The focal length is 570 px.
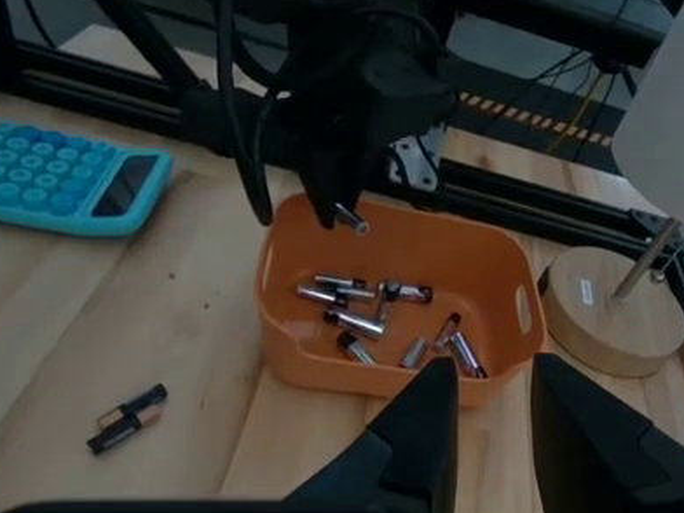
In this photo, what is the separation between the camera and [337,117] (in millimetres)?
345

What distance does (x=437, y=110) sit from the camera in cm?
33.6

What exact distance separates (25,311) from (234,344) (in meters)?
0.144

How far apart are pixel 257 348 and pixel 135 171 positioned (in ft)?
0.667

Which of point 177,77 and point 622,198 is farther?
point 622,198

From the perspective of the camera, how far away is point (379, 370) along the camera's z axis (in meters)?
0.381

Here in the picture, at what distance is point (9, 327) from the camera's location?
41.9cm

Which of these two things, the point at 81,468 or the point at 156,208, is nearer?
the point at 81,468

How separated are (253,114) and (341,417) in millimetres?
214

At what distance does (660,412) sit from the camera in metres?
0.450

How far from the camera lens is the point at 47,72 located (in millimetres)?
636

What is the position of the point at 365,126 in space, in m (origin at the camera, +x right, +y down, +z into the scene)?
(0.015, -0.075, 0.334)

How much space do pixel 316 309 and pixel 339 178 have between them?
0.123 metres

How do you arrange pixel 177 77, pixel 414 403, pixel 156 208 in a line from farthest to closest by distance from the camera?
pixel 177 77 → pixel 156 208 → pixel 414 403

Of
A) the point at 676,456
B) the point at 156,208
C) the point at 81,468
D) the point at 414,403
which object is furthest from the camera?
the point at 156,208

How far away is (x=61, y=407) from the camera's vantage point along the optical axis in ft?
1.249

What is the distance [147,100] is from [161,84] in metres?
0.025

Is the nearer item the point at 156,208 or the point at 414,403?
the point at 414,403

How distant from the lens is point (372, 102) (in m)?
0.317

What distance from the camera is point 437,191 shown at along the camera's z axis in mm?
597

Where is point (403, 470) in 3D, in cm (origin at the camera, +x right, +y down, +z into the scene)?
(0.7, 2.4, 6.2)

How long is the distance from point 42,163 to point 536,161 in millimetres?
537

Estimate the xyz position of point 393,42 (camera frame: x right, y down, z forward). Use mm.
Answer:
(31, -124, 334)
